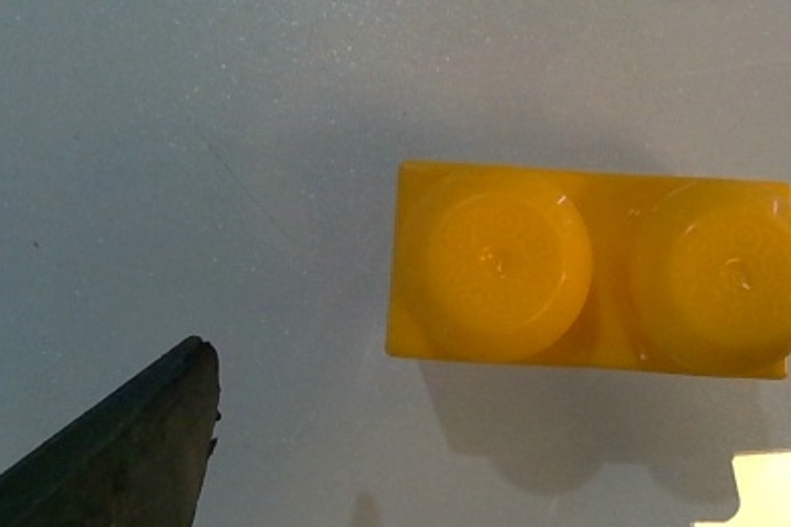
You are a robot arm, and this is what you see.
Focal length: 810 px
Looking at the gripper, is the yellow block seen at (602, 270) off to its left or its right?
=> Right.
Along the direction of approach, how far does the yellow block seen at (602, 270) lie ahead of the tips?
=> 18mm.
